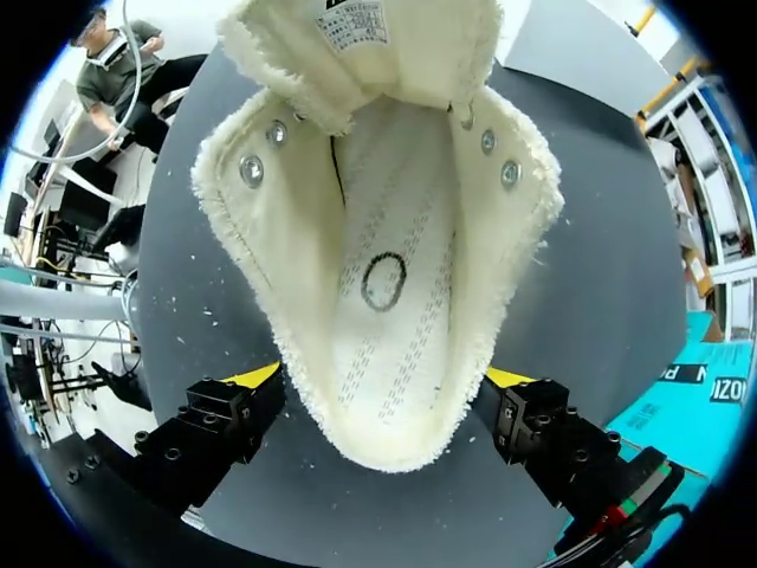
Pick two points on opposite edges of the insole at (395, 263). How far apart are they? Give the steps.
True span ≈ 6.1 cm
Edges: (343, 263), (450, 264)
Span in the image = sqrt((450 - 343)^2 + (264 - 263)^2) = 107 px
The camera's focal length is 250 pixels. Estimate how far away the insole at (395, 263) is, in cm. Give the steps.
Depth = focal length * true span / span in the image = 250 * 6.1 / 107 = 14.3 cm
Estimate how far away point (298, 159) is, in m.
0.09
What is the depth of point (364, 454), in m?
0.10
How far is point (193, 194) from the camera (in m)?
0.15
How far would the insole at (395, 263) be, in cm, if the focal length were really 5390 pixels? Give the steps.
Depth = focal length * true span / span in the image = 5390 * 6.1 / 107 = 307.3 cm
